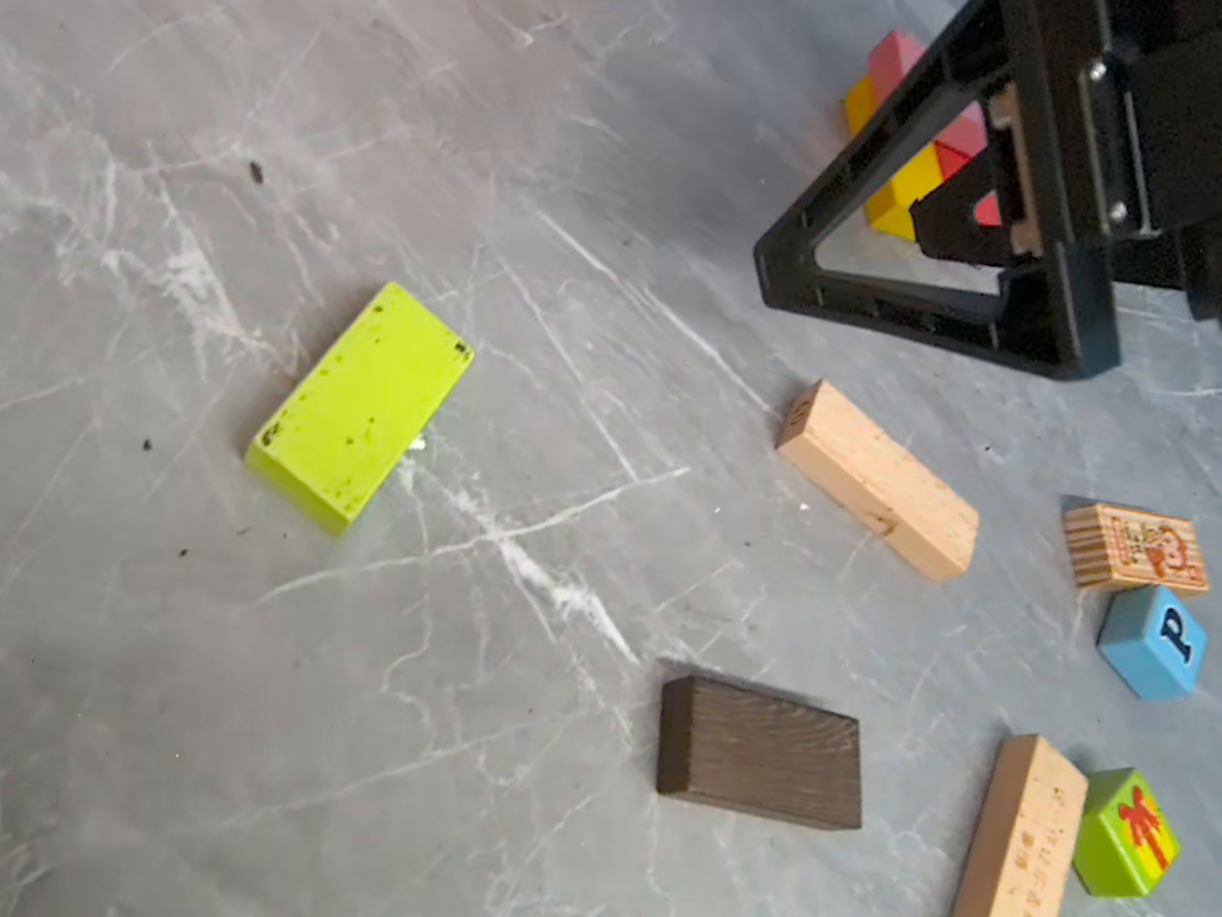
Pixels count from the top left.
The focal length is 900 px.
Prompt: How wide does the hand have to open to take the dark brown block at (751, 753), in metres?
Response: 0.031 m.

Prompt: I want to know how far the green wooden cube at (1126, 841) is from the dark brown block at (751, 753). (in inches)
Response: 5.7 in.

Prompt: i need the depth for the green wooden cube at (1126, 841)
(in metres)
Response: 0.291 m.

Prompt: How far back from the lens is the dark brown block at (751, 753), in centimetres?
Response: 24.7 cm.

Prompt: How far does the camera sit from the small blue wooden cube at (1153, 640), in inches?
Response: 13.0 in.

